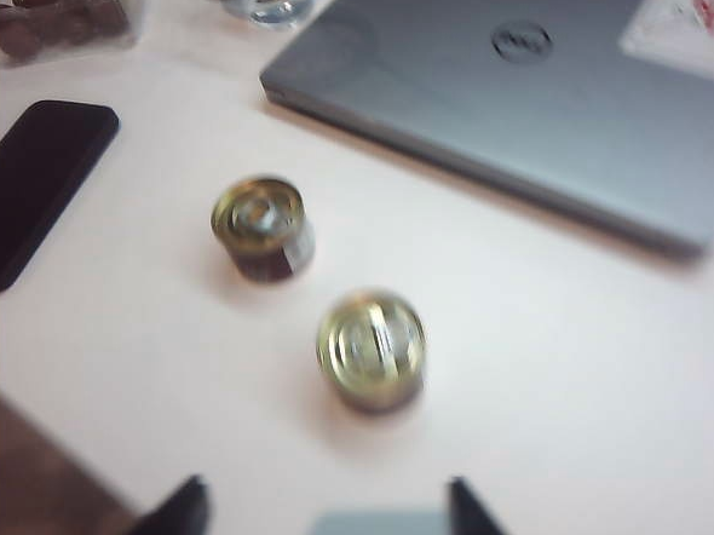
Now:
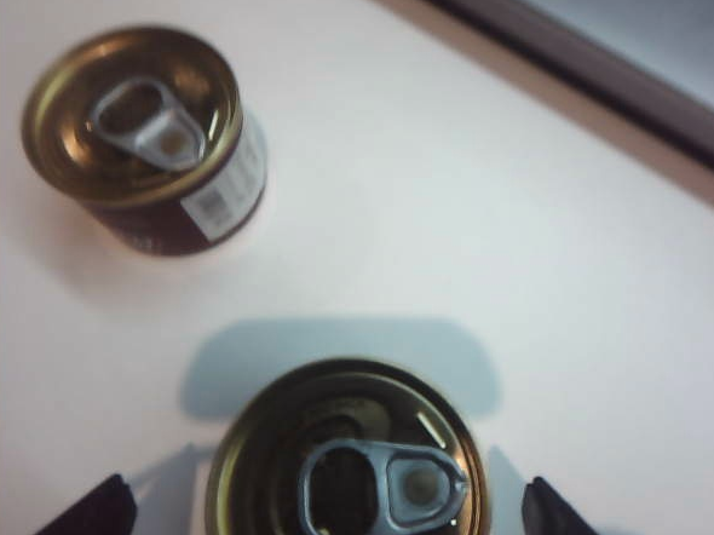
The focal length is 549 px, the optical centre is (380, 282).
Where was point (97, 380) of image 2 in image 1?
[247, 340]
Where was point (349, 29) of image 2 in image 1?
[345, 170]
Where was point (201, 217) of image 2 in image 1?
[289, 257]
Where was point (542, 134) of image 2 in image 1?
[446, 204]
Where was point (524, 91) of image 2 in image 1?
[435, 186]
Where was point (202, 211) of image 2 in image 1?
[290, 254]
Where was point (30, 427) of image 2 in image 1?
[219, 364]
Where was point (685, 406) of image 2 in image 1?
[523, 309]
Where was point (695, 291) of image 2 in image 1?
[524, 261]
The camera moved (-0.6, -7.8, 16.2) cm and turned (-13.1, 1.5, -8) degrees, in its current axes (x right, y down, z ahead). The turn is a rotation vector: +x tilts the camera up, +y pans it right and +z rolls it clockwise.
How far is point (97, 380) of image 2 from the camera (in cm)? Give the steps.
In image 1: (247, 340)
Lens distortion: small
Corrected for the turn = (247, 340) rotated by (13.1, -1.5, 8) degrees = (233, 194)
Parallax in y = 194 - 380 = -186 px
Pixels from centre = 194 - 282 = -88 px
Depth = (focal length * move down - pixels from centre * move ahead) / parallax = (549 * (-7.8) - (-88) * 16.2) / (-186) = (-4282.2 - (-1425.6)) / (-186) = -2856.6 / (-186) = 15.4 cm
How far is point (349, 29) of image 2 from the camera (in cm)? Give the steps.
In image 1: (345, 170)
Lens distortion: small
Corrected for the turn = (345, 170) rotated by (13.1, -1.5, 8) degrees = (354, 25)
Parallax in x = 354 - 349 = 5 px, too small to triangulate
Estimated depth: about 19.4 cm
